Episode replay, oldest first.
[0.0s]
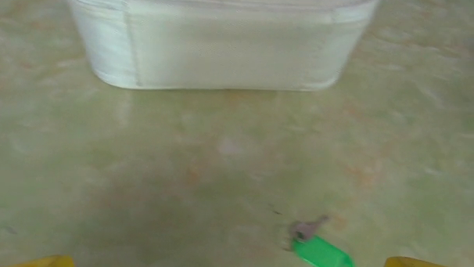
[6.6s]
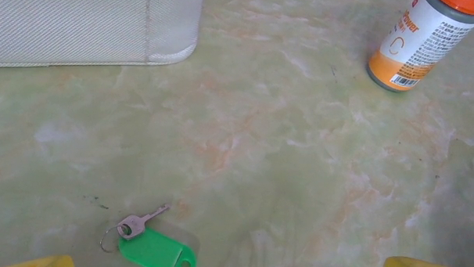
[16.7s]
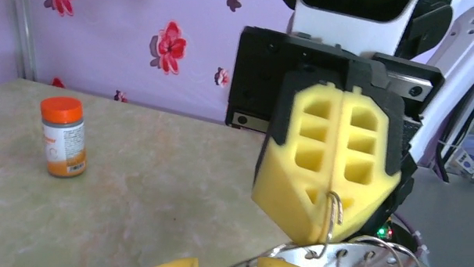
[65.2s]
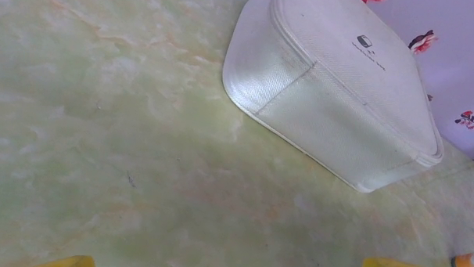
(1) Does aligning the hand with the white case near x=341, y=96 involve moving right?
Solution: Yep
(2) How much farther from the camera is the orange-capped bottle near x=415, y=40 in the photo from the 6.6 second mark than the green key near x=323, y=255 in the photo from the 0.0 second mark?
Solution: 5 centimeters
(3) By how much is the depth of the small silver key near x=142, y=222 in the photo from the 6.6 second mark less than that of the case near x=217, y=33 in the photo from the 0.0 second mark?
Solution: 4 centimeters
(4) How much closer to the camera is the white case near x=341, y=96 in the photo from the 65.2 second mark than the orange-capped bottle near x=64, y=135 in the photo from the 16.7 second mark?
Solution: 14 centimeters
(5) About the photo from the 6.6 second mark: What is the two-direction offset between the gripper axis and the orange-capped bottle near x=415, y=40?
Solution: 17 centimeters right / 3 centimeters up
